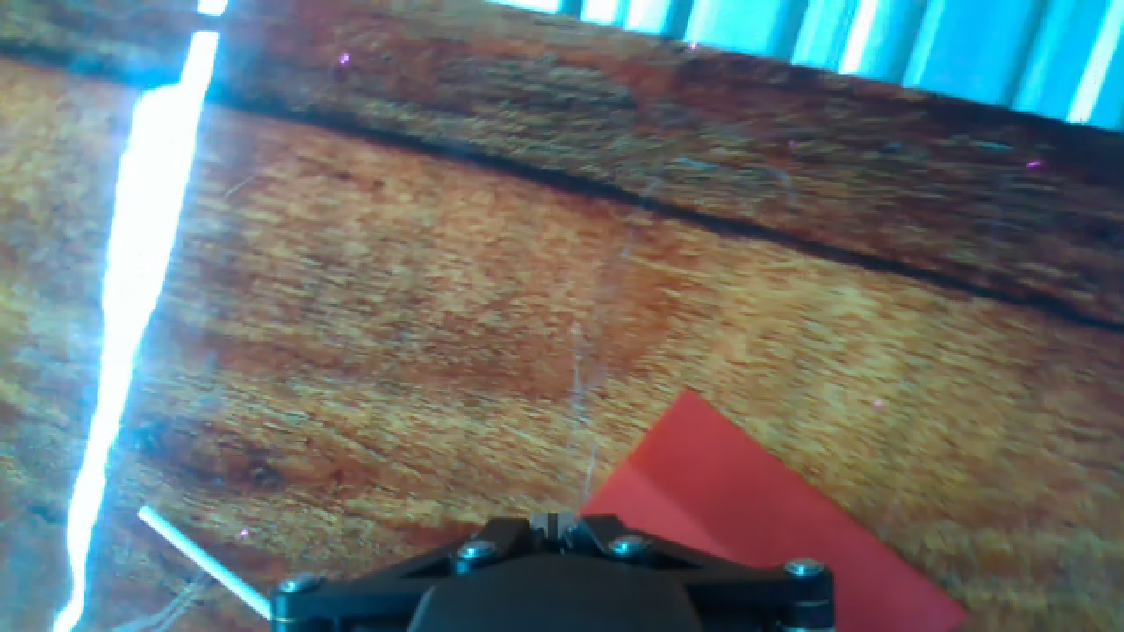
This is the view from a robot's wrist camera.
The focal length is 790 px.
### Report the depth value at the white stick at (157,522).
36.6 centimeters.

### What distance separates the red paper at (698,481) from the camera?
The depth is 32.1 centimeters.

